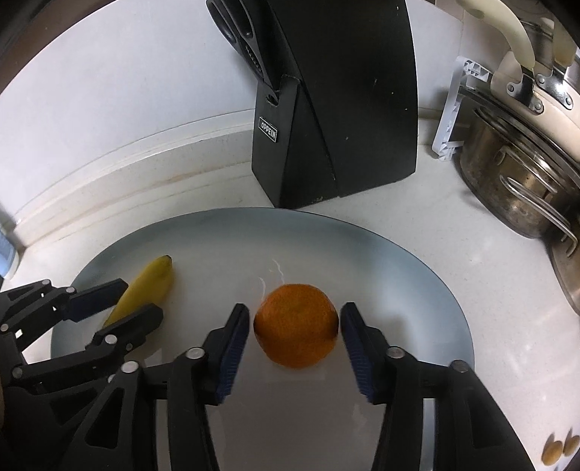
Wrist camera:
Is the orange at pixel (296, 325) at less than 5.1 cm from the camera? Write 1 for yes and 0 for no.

0

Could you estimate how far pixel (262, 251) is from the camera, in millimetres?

177 mm

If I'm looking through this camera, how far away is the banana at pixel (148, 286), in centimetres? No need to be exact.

14 cm

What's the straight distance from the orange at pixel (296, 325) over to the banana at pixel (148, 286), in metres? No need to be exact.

0.11 m

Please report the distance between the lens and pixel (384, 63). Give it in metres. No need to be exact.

0.13 m

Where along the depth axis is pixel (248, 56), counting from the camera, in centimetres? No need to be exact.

14 cm

